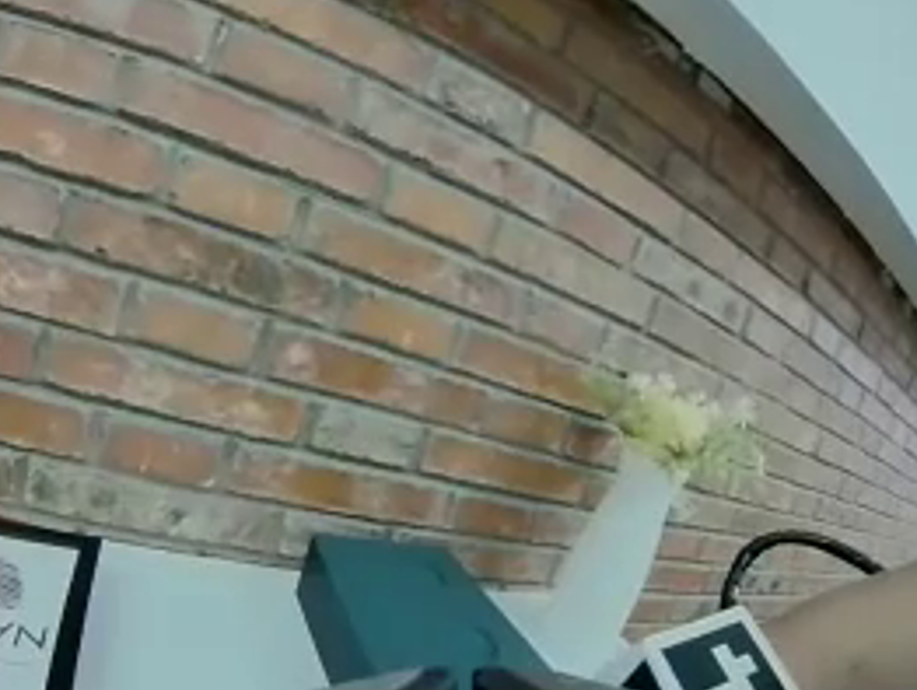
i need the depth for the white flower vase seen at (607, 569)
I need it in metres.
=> 0.541 m
